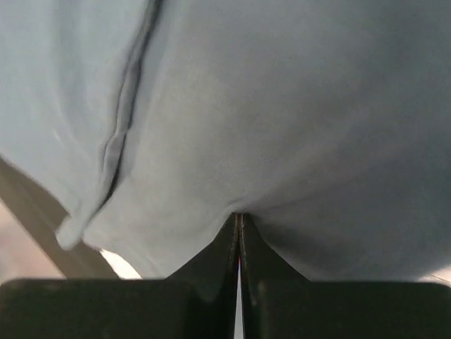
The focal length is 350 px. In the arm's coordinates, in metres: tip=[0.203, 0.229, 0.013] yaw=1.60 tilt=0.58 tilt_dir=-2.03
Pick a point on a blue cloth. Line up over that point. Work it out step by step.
Blue cloth: pixel (312, 93)
Where the gripper would land: (239, 220)
Gap right in the picture ≈ 0.026 m
Gap up in the picture ≈ 0.062 m
Picture right, in the arm's axes = (cos(yaw), sin(yaw)) = (cos(1.60), sin(1.60)) = (-0.029, 1.000)
Picture up, in the arm's axes = (-sin(yaw), cos(yaw)) = (-1.000, -0.029)
Move = gap right × picture right + gap up × picture up = 0.026 × (-0.029, 1.000) + 0.062 × (-1.000, -0.029) = (-0.063, 0.024) m
New position = tip + move = (0.203, 0.229) + (-0.063, 0.024) = (0.140, 0.253) m
Length of the move = √((-0.063)² + 0.024²) = 0.067 m
Lined up before moving (within 0.02 m)? 0.067 ≥ 0.02, so no
